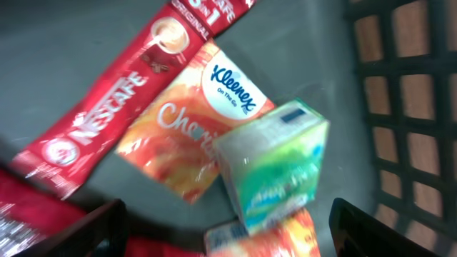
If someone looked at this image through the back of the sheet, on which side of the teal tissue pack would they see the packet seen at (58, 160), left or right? Right
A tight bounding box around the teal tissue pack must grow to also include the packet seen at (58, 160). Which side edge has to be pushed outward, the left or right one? Left
